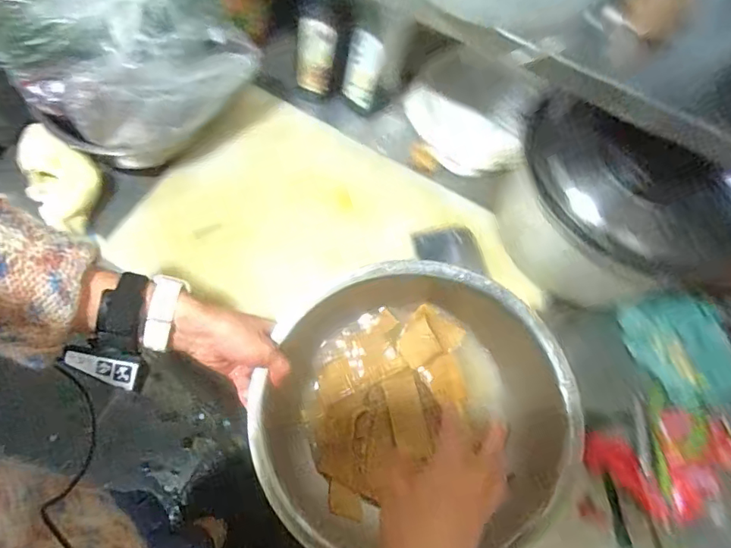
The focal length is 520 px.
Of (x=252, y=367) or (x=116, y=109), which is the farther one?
(x=116, y=109)

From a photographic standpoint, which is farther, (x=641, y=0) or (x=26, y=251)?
(x=641, y=0)

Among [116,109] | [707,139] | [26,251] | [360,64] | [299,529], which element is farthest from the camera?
[360,64]

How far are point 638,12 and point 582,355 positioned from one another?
42.8 cm

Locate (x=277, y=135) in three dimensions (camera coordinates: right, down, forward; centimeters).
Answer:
(-15.0, -22.6, 86.6)

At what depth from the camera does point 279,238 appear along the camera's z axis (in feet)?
2.624

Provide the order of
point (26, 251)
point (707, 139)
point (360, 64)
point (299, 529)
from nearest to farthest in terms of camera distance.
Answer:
point (26, 251) < point (299, 529) < point (707, 139) < point (360, 64)

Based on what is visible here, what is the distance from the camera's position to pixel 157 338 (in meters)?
0.430

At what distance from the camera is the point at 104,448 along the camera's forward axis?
125.3cm

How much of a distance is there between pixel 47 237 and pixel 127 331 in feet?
0.328

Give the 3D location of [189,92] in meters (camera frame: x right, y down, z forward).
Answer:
(-0.249, -0.251, 0.718)

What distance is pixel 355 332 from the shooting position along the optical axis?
548mm

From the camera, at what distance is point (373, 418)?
1.756ft

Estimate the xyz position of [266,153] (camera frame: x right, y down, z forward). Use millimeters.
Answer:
(-165, -193, 848)

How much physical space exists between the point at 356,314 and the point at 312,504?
0.200 metres

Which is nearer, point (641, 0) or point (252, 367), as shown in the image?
point (252, 367)

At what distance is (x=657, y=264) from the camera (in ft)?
2.275

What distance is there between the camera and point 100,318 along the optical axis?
41.0cm

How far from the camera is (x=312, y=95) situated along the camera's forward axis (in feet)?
2.922

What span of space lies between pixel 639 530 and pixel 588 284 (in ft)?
1.019

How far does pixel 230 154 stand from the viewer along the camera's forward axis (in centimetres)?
82.5

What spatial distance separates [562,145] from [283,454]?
0.539 meters

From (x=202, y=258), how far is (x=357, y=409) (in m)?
0.367
